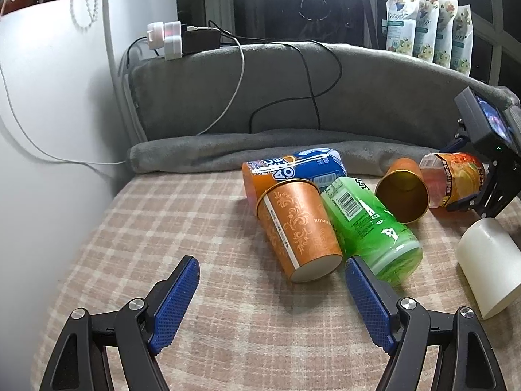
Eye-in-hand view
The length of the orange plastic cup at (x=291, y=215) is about 9.9 centimeters.
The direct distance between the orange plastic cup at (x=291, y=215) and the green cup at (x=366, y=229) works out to 6.9 centimeters.
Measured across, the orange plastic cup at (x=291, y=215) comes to 5.7 centimeters.
